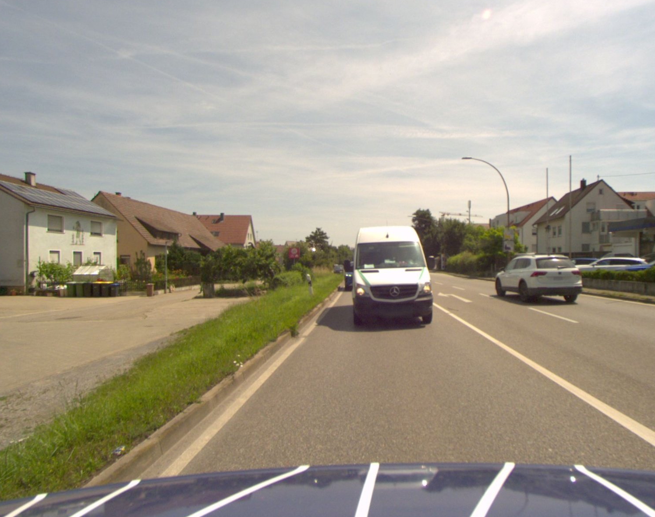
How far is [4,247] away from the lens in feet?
104

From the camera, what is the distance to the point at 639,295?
13950 millimetres

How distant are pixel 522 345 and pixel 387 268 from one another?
3954 millimetres

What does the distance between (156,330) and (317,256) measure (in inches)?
1743

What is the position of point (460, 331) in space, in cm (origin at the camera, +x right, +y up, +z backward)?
(320, -171, -906)

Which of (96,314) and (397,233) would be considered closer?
(397,233)

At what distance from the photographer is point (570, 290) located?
10877 mm

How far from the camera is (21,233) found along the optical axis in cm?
3151

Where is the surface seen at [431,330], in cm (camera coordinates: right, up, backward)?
(258, -174, -931)

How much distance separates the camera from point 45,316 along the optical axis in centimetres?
2028

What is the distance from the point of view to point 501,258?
3422 cm

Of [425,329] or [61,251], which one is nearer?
[425,329]

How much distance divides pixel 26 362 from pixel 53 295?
24.2m

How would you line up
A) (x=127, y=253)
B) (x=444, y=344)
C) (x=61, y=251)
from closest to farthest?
1. (x=444, y=344)
2. (x=61, y=251)
3. (x=127, y=253)

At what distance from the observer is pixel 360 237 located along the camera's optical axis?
1092 centimetres

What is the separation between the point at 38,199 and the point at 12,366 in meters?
28.6

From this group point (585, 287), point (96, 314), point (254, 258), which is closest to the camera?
point (585, 287)

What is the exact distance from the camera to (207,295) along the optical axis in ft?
88.9

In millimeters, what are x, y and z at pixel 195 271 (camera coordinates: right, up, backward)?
(-14284, -1498, -47186)

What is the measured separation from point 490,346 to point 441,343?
93cm

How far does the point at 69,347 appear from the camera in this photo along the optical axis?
11.7 meters

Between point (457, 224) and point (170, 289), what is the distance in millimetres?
49128

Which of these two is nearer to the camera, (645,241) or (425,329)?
(425,329)
